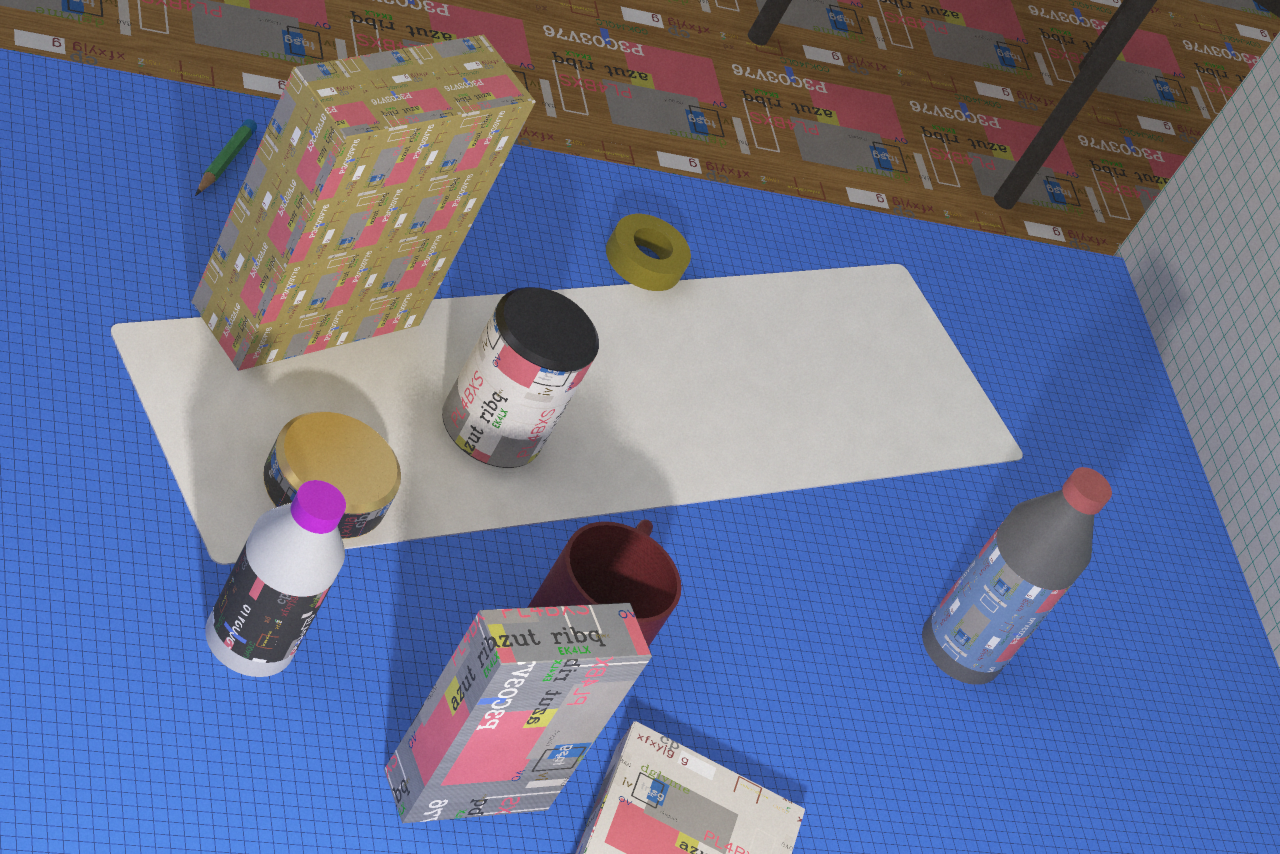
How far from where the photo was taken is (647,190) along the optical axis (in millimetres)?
2236

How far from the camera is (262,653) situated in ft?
5.758

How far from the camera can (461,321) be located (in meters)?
2.052

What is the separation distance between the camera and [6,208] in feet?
6.386

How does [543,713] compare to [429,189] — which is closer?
[543,713]

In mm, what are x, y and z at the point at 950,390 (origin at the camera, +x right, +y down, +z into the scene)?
(238, -28, 2223)

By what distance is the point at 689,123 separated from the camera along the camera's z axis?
3552 millimetres

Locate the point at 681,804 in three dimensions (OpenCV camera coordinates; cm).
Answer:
(2.6, 23.5, 180.4)

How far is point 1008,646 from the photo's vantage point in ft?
6.542

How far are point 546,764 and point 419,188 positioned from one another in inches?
15.50

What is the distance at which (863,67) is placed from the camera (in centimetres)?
378.2

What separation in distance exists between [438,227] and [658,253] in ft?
0.948

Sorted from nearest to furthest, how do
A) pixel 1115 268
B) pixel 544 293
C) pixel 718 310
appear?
pixel 544 293 → pixel 718 310 → pixel 1115 268

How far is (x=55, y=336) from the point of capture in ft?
6.197

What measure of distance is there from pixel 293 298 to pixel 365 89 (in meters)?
0.160

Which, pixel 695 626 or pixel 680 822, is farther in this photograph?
pixel 695 626

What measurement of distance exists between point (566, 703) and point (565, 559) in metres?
0.159
